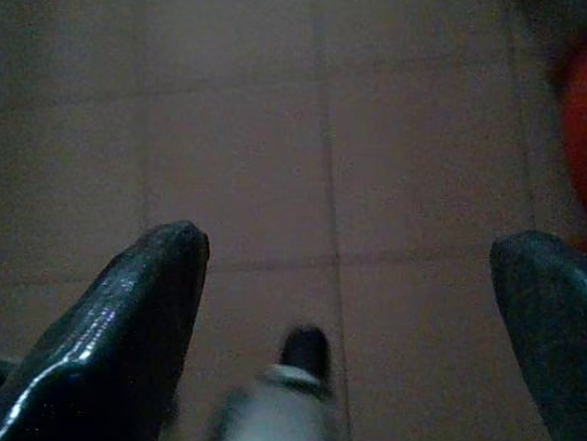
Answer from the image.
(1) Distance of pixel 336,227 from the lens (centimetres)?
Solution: Looks like 67.9 cm.
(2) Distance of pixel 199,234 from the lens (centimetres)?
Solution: Looks like 9.9 cm.
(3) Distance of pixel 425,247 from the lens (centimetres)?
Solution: Looks like 66.7 cm.
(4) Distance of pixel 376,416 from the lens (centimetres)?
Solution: Looks like 64.1 cm.
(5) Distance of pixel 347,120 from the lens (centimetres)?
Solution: Looks like 69.7 cm.
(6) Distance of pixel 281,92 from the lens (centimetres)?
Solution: Looks like 70.5 cm.
